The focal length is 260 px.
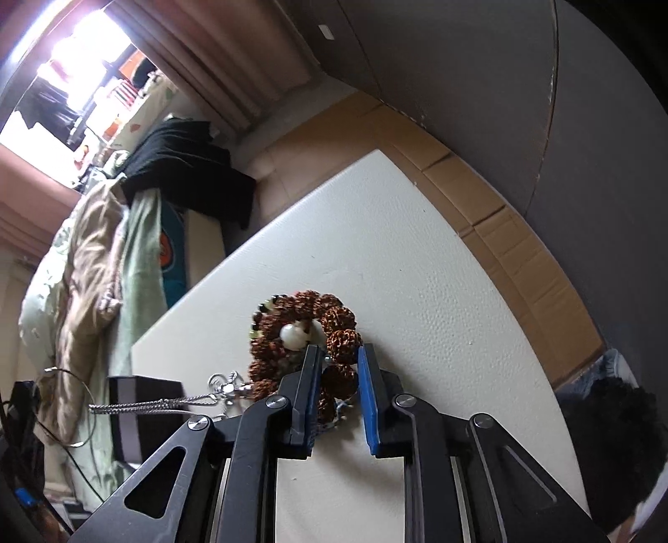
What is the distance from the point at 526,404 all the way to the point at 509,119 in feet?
1.784

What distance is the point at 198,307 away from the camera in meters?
0.252

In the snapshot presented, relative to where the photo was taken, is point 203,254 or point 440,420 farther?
point 203,254

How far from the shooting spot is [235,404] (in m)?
0.192

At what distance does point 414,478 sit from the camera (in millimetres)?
51

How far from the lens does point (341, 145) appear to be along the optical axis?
2.942 feet

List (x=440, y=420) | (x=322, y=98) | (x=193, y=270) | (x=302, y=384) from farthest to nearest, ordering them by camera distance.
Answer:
(x=322, y=98) > (x=193, y=270) > (x=302, y=384) > (x=440, y=420)

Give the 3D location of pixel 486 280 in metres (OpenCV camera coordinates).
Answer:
(0.092, -0.005, 0.141)

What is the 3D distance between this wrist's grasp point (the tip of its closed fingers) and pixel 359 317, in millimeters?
49

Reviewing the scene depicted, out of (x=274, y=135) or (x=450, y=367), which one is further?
(x=274, y=135)

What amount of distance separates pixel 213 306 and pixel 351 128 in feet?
3.168

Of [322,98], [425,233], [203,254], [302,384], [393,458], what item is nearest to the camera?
[302,384]

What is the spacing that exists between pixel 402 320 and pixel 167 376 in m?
0.276

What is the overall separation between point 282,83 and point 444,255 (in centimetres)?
155.9

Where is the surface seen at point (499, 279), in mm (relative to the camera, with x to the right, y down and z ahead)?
(386, -20, 527)

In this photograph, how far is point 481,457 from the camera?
0.171 ft

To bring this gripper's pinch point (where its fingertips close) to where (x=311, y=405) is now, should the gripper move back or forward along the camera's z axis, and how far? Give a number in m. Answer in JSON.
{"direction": "back", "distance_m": 0.047}

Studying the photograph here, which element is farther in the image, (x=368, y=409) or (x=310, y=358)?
(x=310, y=358)

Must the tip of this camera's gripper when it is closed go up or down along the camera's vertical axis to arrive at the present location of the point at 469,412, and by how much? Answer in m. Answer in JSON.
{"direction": "down", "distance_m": 0.037}

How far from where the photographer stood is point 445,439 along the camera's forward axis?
0.061 metres

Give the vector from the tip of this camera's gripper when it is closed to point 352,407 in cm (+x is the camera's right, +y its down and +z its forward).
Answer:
(0.9, 4.2, 2.7)

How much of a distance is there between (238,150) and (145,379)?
4.644 ft

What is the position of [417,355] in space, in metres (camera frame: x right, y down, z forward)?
(0.049, 0.042, 0.149)

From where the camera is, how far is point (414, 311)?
158 millimetres

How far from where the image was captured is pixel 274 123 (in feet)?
3.905

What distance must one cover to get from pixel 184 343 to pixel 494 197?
764mm

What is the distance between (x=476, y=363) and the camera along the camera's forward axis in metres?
0.131
